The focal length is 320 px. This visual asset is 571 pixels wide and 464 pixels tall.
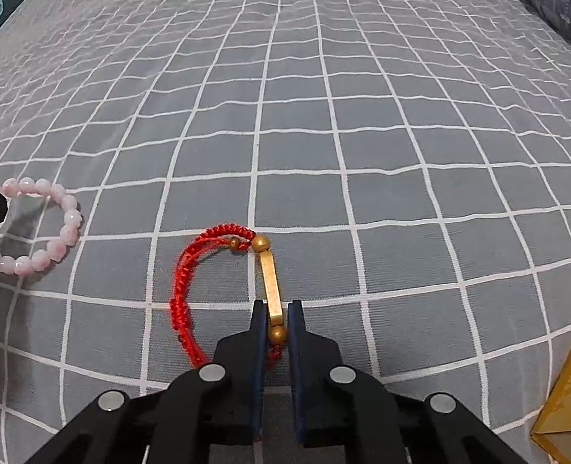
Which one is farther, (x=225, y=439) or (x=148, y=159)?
(x=148, y=159)

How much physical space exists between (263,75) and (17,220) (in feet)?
0.72

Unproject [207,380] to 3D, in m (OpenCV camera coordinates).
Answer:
(-0.018, 0.035, 0.069)

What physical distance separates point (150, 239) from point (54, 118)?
0.20 metres

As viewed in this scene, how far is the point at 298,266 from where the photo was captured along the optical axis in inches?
5.73

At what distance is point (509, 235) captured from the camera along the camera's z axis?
0.485ft

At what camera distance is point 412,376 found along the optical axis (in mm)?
117

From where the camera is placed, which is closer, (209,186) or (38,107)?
(209,186)

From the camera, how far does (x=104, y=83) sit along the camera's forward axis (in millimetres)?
261

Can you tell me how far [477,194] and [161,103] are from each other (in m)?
0.23

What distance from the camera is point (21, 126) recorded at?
23.8 centimetres

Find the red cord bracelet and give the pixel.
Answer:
(189,279)

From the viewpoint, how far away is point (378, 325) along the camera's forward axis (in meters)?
0.13

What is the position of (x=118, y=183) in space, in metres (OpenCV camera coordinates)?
(-0.103, -0.030, 0.179)

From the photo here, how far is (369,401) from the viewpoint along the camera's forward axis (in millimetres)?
63

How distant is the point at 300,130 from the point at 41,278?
0.600 ft

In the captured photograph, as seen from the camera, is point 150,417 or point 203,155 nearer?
point 150,417

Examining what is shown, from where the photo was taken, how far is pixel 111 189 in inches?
6.96
